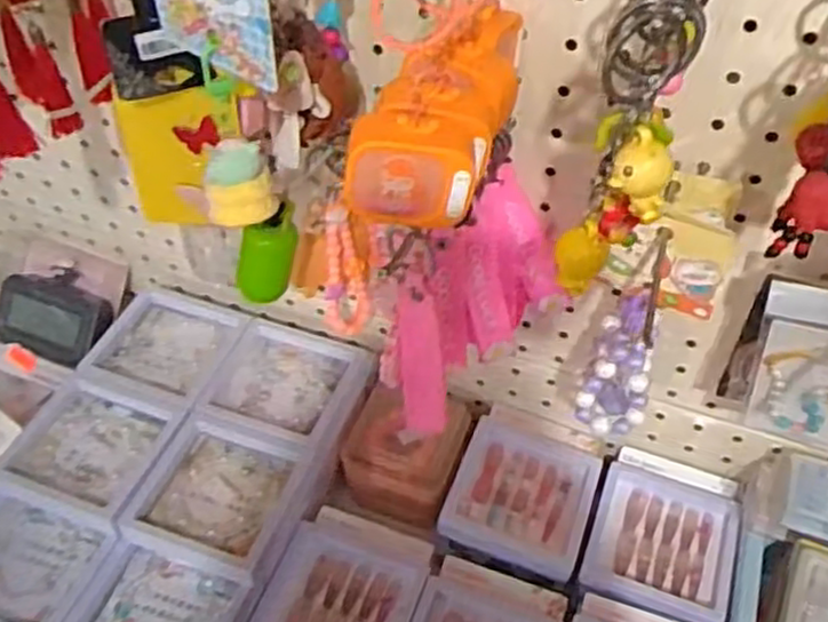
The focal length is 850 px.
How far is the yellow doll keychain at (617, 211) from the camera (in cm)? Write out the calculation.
Opposite edges: (668, 141), (563, 290)
Real size ≈ 6.5 cm
Apparent size = √((668 - 563)² + (290 - 141)²) = 182 px
Distance from the camera = focal length · real size / apparent size = 850 · 6.5 / 182 = 30.4 cm
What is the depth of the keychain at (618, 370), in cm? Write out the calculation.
Opposite edges: (646, 286), (601, 436)
Real size ≈ 8.4 cm
Apparent size = √((646 - 601)² + (436 - 286)²) = 157 px
Distance from the camera = focal length · real size / apparent size = 850 · 8.4 / 157 = 45.5 cm
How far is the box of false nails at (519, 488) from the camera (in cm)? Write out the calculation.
Opposite edges: (456, 472), (586, 523)
Real size ≈ 9.4 cm
Apparent size = √((586 - 456)² + (523 - 472)²) = 140 px
Distance from the camera = focal length · real size / apparent size = 850 · 9.4 / 140 = 57.1 cm
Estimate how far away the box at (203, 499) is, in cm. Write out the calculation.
Opposite edges: (153, 468), (299, 521)
Real size ≈ 9.7 cm
Apparent size = √((299 - 153)² + (521 - 468)²) = 155 px
Distance from the camera = focal length · real size / apparent size = 850 · 9.7 / 155 = 53.2 cm
